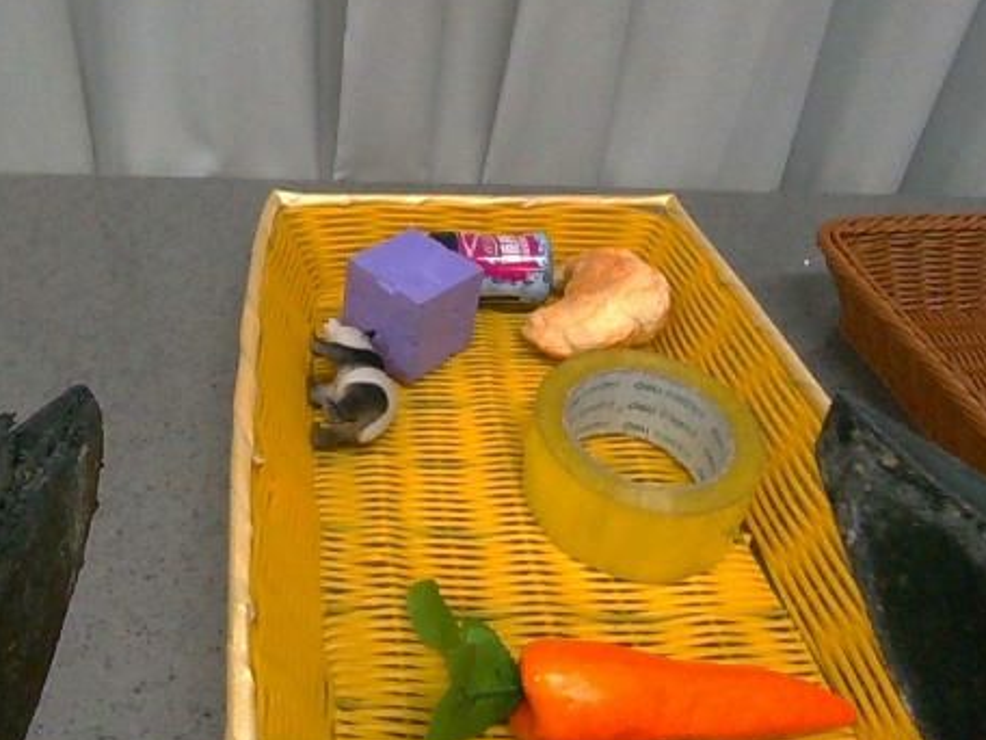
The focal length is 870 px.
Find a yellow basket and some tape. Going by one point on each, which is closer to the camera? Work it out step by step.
Yellow basket: at (336, 682), depth: about 34.7 cm
Tape: at (643, 531), depth: about 38.3 cm
Compare the depths: 34.7 < 38.3
Answer: yellow basket
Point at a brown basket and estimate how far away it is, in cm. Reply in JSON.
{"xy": [950, 297], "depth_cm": 59.7}
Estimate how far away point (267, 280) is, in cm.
49.5
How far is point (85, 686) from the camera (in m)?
0.351
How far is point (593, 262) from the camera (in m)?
0.544
